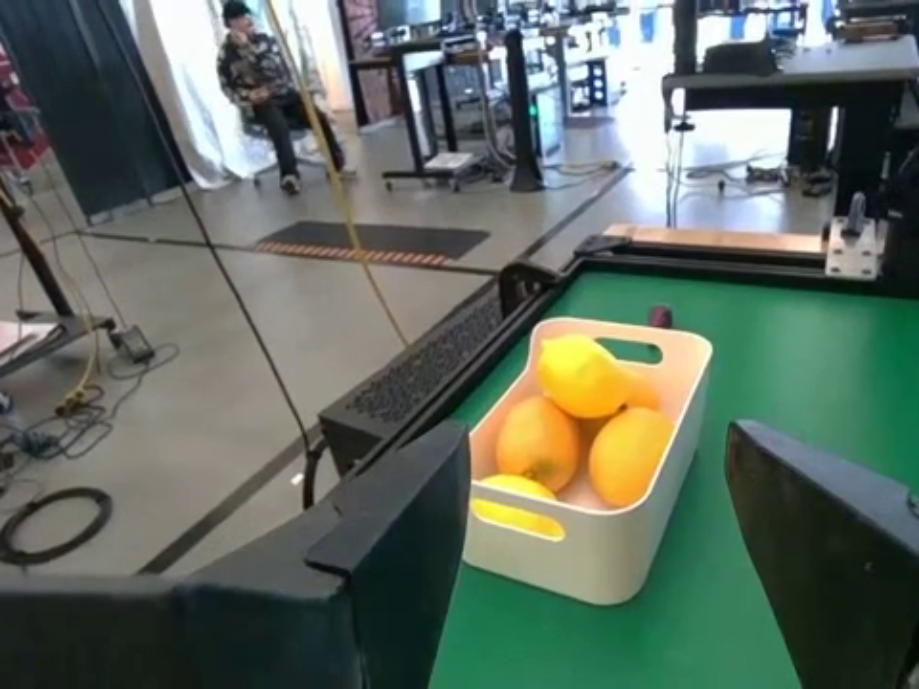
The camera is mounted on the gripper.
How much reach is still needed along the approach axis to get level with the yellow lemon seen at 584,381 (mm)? 281 millimeters
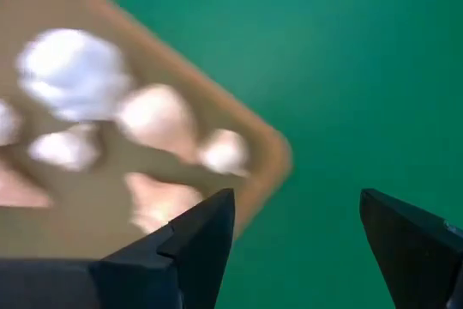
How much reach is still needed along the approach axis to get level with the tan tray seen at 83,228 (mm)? 92 millimeters
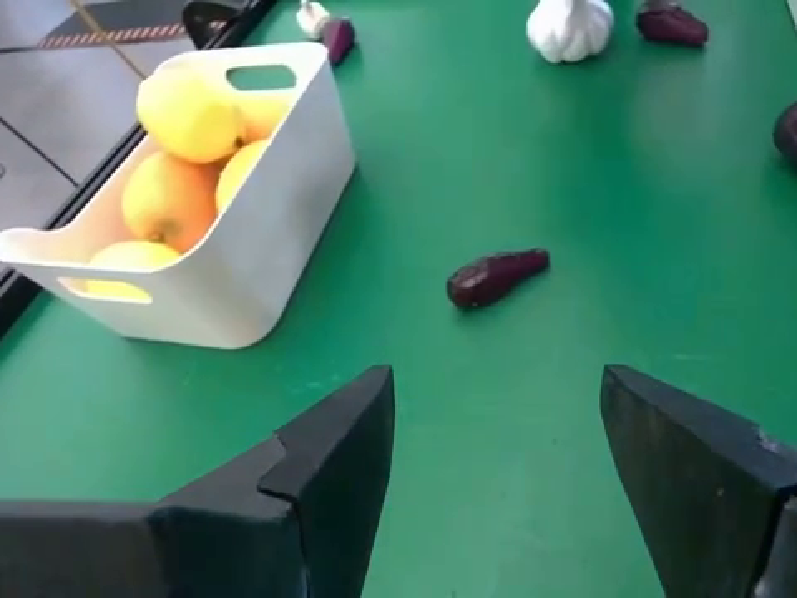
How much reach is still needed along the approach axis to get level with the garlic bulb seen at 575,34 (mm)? 341 millimeters
